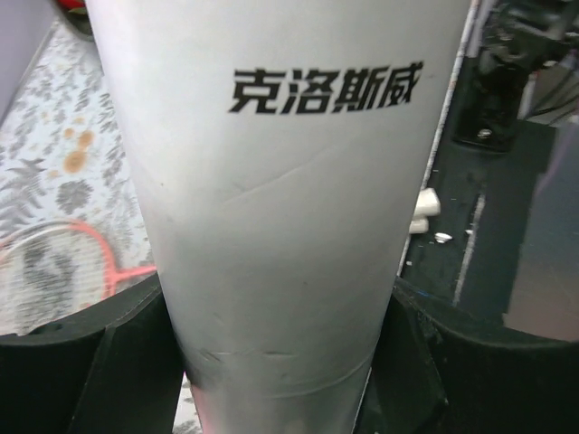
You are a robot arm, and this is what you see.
Looking at this photo, what's the depth of the spot at (224, 133)? Reply in plain English.

I'd say 2.1 in.

How far off is the spot at (384, 264) from whoever took this picture? Reply in plain English.

The camera is 3.1 in from the spot at (384, 264).

please estimate depth for the spot at (549, 45)
Reply in plain English.

Maybe 13.3 in.

